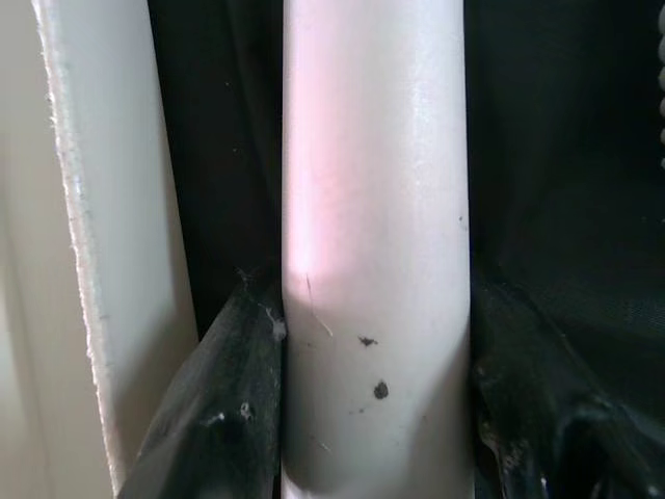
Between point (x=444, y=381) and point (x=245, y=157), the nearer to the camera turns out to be point (x=444, y=381).
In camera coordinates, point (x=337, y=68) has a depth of 70 mm.
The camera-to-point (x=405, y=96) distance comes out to 69 mm.
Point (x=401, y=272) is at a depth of 67 mm.
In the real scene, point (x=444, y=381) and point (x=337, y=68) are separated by 55 mm, point to point.
